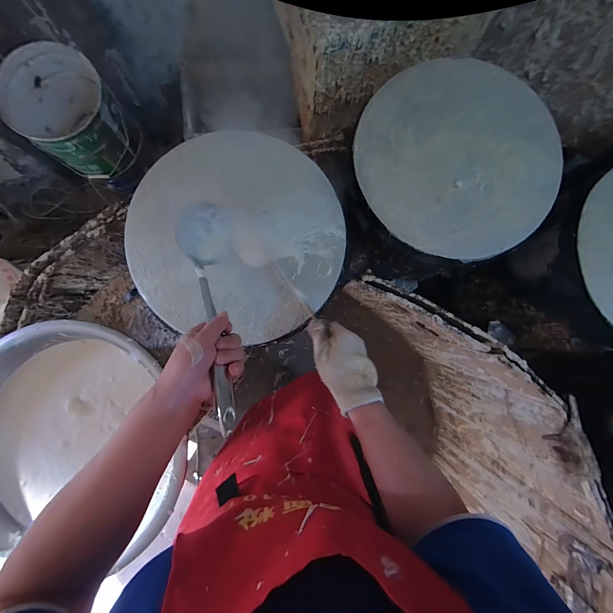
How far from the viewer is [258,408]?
0.729 metres

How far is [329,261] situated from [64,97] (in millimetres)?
1270

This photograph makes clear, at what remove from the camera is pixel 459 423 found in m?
1.140

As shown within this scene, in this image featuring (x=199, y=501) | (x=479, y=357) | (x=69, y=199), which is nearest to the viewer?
(x=199, y=501)

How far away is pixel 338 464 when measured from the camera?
455mm

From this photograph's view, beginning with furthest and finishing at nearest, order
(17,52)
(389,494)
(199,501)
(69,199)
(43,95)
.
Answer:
1. (69,199)
2. (43,95)
3. (17,52)
4. (199,501)
5. (389,494)

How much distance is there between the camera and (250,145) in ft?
1.638

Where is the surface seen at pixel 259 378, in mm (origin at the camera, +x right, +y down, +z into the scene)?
(-220, 334, 1312)

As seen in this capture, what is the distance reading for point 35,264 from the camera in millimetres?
663

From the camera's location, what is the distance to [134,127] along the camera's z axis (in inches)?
41.74

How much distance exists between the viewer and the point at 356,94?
71.4cm

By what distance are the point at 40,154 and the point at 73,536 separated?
1480 mm

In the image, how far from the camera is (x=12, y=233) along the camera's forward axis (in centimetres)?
104.3

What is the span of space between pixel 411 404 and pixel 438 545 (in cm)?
117.3

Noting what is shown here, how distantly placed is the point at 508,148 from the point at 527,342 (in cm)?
52.7

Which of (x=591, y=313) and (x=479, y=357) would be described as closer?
(x=591, y=313)

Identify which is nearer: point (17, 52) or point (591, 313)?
point (591, 313)

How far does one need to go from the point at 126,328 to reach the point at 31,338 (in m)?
0.190

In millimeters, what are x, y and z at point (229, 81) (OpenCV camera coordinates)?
(-303, -888, 1115)

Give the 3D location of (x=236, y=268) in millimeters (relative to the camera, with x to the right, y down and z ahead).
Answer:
(-119, -65, 485)

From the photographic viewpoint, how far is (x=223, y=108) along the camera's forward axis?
1.173m

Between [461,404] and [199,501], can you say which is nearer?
[199,501]

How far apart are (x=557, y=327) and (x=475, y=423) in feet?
1.661
